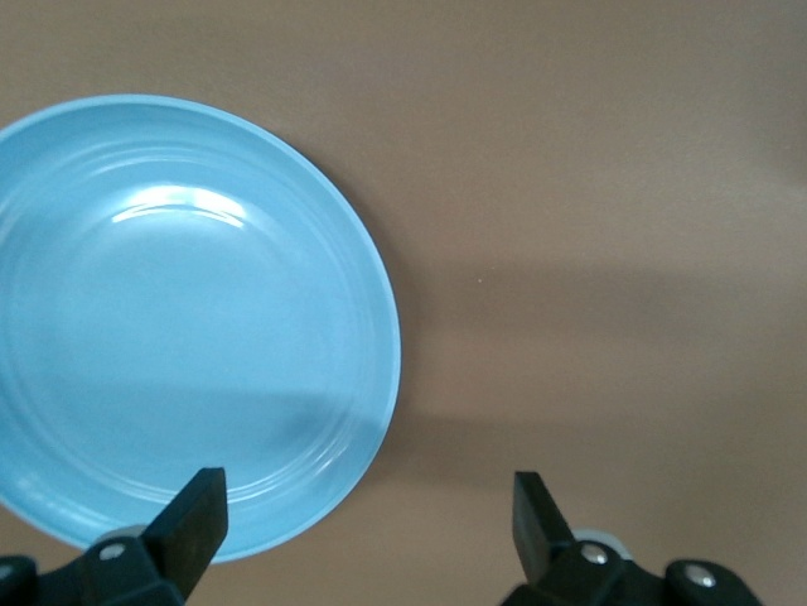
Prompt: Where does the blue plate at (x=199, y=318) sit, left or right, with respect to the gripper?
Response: It's left for the blue plate at (x=199, y=318).

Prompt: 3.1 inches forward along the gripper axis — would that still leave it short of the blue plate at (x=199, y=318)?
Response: No

